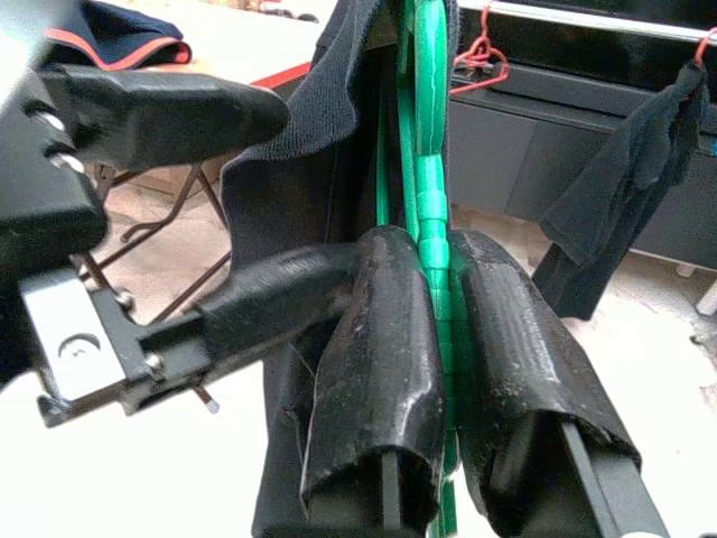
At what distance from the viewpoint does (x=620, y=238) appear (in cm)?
101.0

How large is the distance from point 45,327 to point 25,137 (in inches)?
1.62

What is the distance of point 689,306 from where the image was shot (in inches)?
53.20

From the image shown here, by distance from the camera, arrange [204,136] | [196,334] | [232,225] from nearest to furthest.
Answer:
[196,334] < [204,136] < [232,225]

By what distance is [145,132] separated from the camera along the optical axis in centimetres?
12.3

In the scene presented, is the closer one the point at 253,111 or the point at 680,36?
the point at 253,111

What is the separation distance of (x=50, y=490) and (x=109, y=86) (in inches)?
37.50

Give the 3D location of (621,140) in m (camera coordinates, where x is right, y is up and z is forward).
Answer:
(0.480, 0.229, 0.826)

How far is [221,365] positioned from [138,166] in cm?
6.6

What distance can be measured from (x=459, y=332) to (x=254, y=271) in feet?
0.183

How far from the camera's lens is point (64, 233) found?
0.287 ft

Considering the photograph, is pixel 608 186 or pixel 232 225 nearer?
pixel 232 225

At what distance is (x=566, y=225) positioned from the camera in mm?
925

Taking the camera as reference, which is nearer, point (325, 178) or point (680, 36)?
point (325, 178)

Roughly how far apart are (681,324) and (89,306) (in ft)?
5.078

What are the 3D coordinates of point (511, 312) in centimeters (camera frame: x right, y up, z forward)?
(2.1, -0.7, 6.4)

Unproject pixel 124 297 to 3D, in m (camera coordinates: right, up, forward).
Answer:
(-0.048, -0.007, 0.091)

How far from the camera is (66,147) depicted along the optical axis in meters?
0.096

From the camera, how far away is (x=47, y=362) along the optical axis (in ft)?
0.246

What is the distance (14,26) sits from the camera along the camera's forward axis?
0.097 metres

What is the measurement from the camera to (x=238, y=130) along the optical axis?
141 millimetres

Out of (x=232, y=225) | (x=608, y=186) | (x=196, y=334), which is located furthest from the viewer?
(x=608, y=186)
